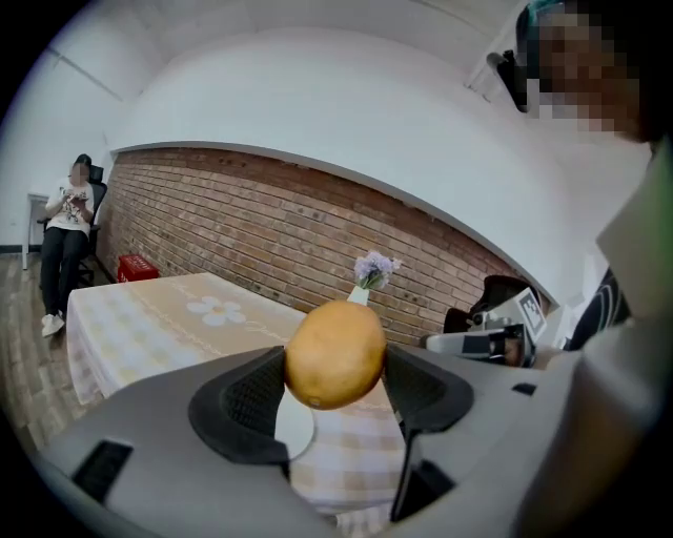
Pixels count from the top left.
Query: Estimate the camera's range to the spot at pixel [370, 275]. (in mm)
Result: The depth is 484mm.
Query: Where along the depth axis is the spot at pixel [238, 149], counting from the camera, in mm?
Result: I'd estimate 703mm.
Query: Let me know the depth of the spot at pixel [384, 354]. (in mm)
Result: Looks like 93mm.
